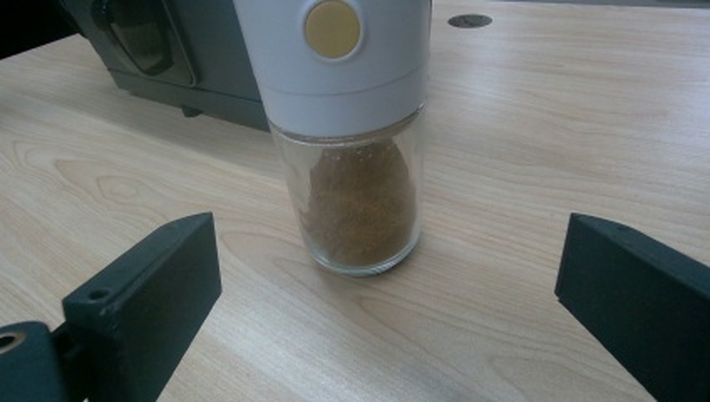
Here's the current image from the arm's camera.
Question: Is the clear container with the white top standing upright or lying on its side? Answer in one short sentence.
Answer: The container is standing upright.

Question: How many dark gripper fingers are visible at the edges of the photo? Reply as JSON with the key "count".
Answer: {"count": 2}

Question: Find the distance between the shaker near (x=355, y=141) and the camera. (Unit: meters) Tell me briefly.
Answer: 0.111 meters, roughly.

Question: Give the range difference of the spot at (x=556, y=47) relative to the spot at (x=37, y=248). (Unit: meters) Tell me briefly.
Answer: 0.124 meters, approximately.

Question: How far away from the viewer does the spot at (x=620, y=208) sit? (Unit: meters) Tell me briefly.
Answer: 0.178 meters.

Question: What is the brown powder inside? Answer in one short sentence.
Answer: The brown powder is inside a clear container with a white top.

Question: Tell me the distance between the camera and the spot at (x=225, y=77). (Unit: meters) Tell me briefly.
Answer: Close to 0.249 meters.

